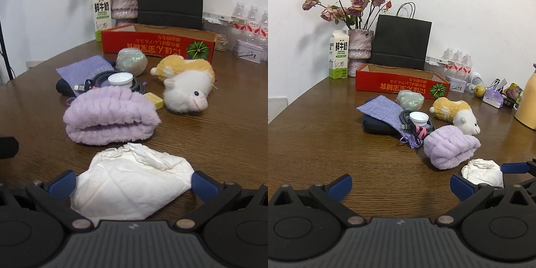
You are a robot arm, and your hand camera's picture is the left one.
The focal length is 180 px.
[request] Determine the physical width of the folded purple fluffy towel at (x=110, y=118).
[a] 6.5 cm
[b] 3.2 cm
[c] 1.6 cm
[reply] a
[request] Report the longest visible dimension of the folded purple fluffy towel at (x=110, y=118).
[a] 10.0 cm
[b] 16.2 cm
[c] 6.1 cm
[d] 26.4 cm
[reply] a
[request] What's the depth to the yellow-and-white plush toy at (x=186, y=84)?
[a] 22.4 cm
[b] 36.7 cm
[reply] a
[request] Tell which is farther away: the folded purple fluffy towel at (x=110, y=118) or the crumpled white tissue at (x=131, y=180).
[a] the crumpled white tissue
[b] the folded purple fluffy towel
[reply] b
